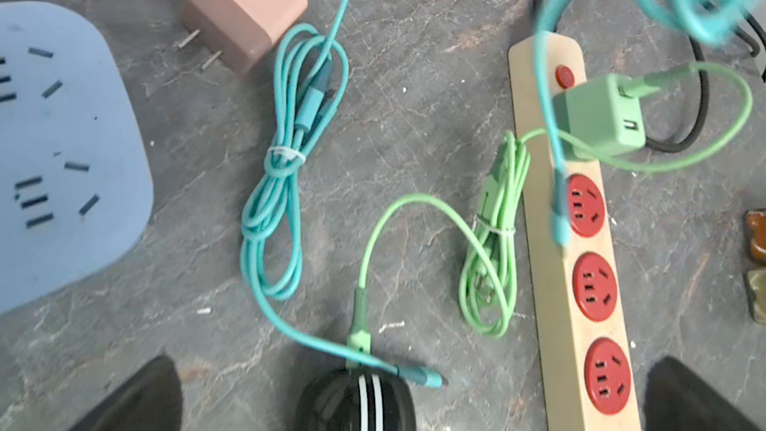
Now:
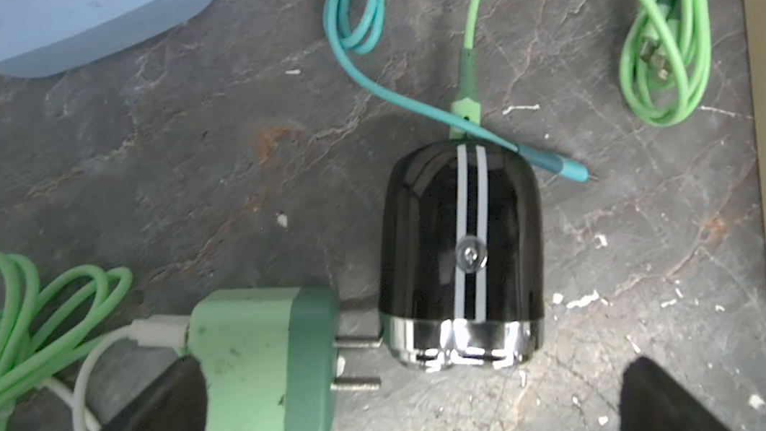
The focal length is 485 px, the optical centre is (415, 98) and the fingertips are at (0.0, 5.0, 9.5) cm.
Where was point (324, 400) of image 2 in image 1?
out of view
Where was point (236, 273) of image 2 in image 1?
out of view
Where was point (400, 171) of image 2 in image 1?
[308, 402]
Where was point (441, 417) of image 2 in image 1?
out of view
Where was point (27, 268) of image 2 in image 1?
out of view
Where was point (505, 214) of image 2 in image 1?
out of view
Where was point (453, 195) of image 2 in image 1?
[353, 422]
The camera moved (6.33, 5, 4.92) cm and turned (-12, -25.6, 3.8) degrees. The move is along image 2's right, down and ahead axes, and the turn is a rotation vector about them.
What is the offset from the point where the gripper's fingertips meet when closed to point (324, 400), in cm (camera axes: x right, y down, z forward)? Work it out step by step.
Same point in image 1: out of view, so can't triangulate
Depth by eye: about 15.3 cm
Right of the camera: about -2.9 cm
Down from the camera: about 8.9 cm
Offset = (right, down, depth) - fingertips = (-2.9, 8.9, 15.3) - (0.0, 5.0, 9.5) = (-2.9, 3.9, 5.8) cm
Between the fingers? no
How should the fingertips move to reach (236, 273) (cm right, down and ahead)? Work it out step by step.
Same point in image 1: out of view, so can't triangulate
Depth by eye: about 17.9 cm
Right of the camera: about -6.6 cm
Down from the camera: about 6.1 cm
Offset = (right, down, depth) - fingertips = (-6.6, 6.1, 17.9) - (0.0, 5.0, 9.5) = (-6.6, 1.1, 8.4) cm
Between the fingers? no
